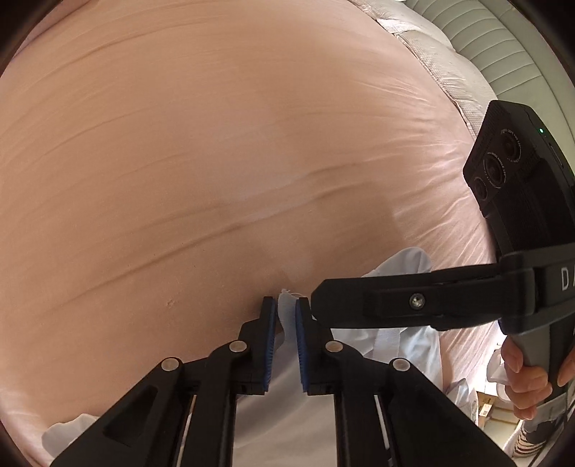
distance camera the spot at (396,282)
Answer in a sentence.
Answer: The z-distance from the camera to the spot at (396,282) is 3.3 in.
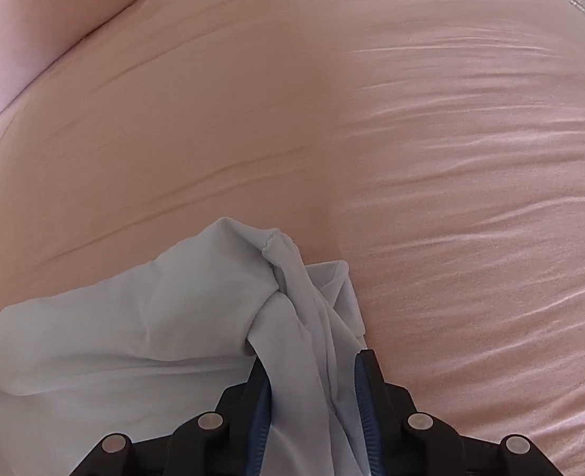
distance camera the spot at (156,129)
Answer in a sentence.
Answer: The z-distance from the camera to the spot at (156,129) is 10.1 in.
